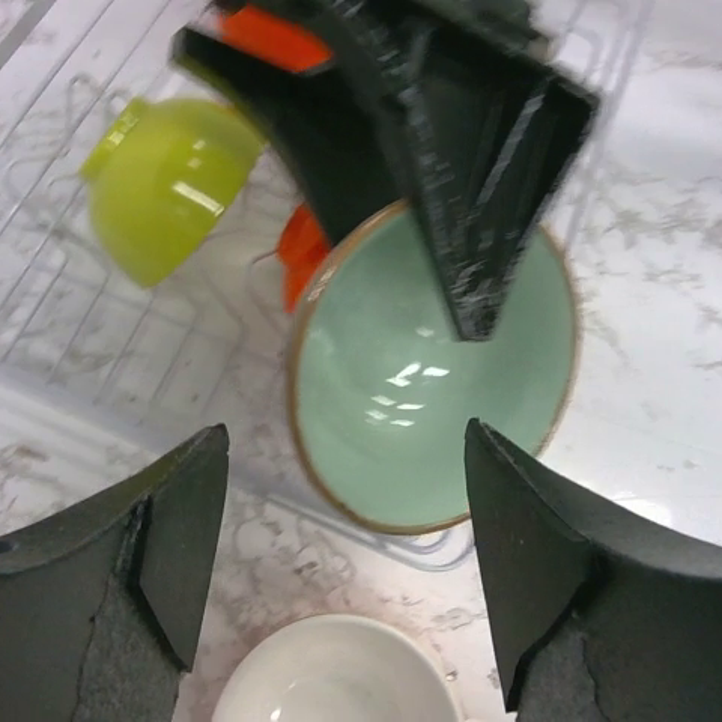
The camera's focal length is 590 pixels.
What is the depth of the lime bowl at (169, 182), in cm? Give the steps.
Real size ≈ 7.2 cm
Edge pixels: (105, 135), (216, 220)
Apparent size = sqrt((216 - 105)^2 + (220 - 135)^2) = 140 px
Distance = focal length * real size / apparent size = 590 * 7.2 / 140 = 30.3 cm
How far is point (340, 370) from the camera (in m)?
0.21
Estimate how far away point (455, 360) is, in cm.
22.7
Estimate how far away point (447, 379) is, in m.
0.23
